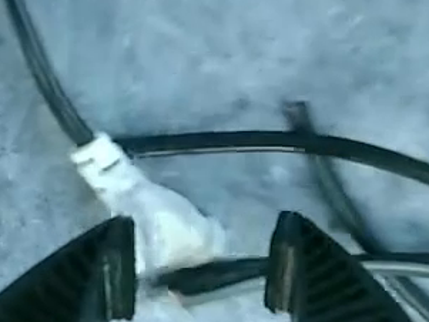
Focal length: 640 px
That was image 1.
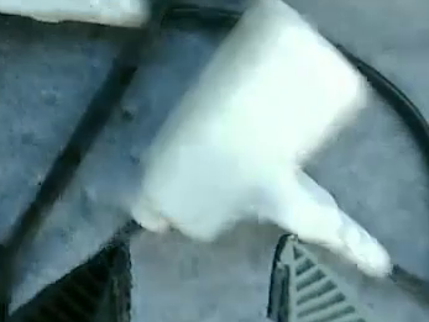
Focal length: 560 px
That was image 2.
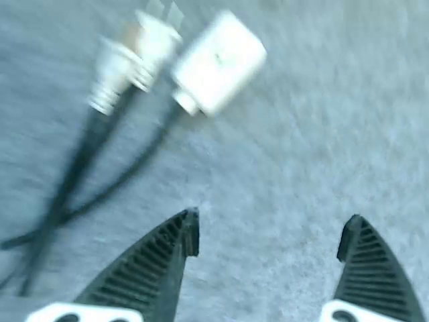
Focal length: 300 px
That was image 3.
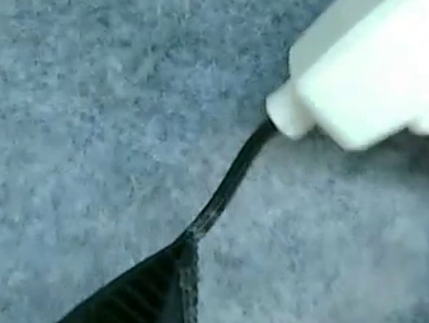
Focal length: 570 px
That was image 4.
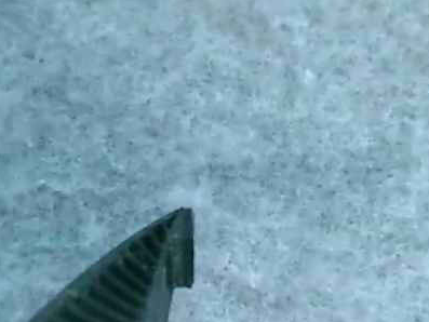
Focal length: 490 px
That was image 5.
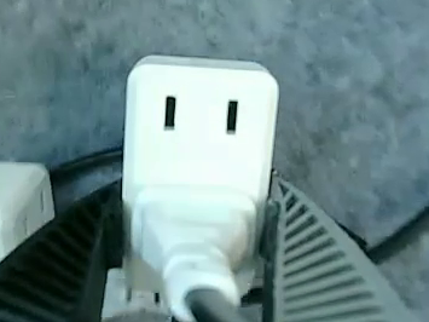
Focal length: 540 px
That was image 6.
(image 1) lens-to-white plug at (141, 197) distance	5.6 in
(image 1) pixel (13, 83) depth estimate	5.3 in
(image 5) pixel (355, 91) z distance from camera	5.6 in
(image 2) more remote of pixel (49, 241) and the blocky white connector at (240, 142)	pixel (49, 241)
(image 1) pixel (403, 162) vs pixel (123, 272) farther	pixel (403, 162)
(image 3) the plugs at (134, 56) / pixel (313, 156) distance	4.9 in
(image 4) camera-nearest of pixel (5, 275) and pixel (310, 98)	pixel (310, 98)
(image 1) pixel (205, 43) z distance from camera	5.2 in
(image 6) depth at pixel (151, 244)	4.4 in
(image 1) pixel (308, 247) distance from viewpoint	4.5 in
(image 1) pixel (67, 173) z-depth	5.7 in
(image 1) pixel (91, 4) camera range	5.0 in
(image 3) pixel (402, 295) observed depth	3.1 in
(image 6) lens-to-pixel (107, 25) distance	5.8 in
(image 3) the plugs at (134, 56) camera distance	7.1 in
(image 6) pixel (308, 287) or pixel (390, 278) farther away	pixel (390, 278)
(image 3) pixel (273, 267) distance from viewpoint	7.0 in
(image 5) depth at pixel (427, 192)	5.6 in
